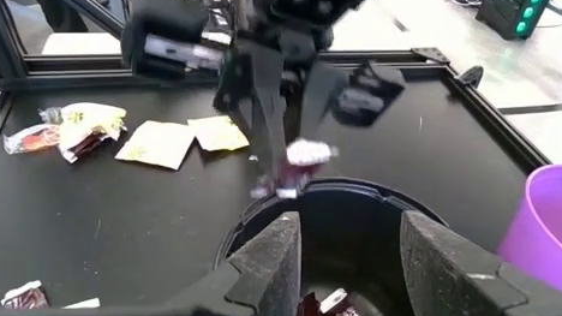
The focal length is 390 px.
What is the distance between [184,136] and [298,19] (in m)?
0.318

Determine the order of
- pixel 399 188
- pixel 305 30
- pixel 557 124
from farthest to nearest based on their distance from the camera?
pixel 557 124
pixel 399 188
pixel 305 30

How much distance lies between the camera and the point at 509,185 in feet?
1.718

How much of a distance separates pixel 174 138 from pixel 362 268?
0.301m

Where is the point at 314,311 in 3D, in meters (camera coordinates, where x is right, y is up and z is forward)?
(0.030, -0.137, 0.344)

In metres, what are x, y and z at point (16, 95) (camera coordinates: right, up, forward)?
(-0.373, 0.088, 0.583)

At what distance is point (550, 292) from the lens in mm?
59

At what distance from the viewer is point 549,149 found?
203.8cm

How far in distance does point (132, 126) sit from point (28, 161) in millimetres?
127

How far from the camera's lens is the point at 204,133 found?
532 mm

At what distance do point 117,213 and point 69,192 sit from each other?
0.065m

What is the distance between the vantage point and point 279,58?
24.5 cm

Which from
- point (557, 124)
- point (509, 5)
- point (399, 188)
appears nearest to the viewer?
point (399, 188)

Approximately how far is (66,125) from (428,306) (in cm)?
52.1

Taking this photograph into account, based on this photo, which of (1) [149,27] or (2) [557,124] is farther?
(2) [557,124]

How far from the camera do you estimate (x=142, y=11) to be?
22.4 cm

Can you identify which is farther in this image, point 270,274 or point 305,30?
point 305,30

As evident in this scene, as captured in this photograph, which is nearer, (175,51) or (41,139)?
(175,51)

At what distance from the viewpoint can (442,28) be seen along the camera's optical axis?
3.200m

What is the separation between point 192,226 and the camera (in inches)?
17.05

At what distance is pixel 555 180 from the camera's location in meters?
0.391

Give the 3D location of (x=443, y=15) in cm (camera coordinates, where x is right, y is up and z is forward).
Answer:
(148.0, 129.9, 344.8)

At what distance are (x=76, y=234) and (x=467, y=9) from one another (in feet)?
13.330
